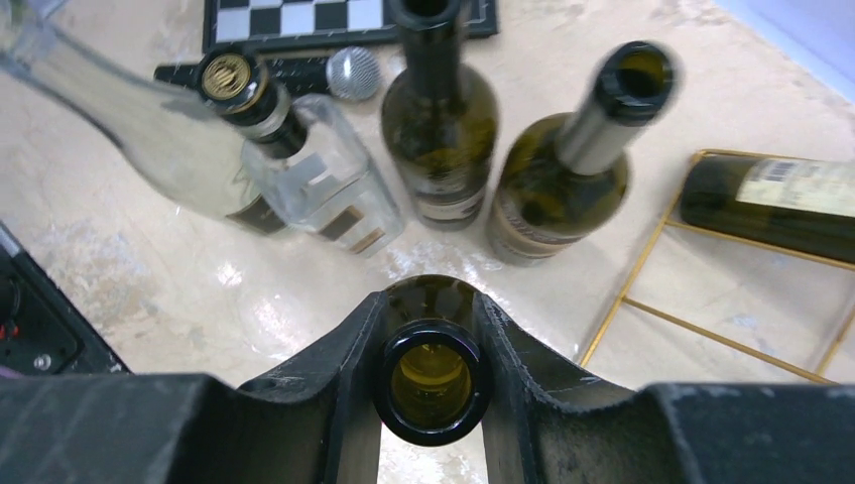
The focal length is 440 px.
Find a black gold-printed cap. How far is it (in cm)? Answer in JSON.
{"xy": [233, 75], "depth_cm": 17.2}
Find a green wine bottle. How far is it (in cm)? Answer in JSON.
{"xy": [565, 175], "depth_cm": 22.6}
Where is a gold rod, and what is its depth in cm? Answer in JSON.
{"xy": [812, 257], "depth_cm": 32.3}
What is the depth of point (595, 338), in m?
0.412
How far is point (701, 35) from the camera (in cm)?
46.1
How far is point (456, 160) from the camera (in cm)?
25.3
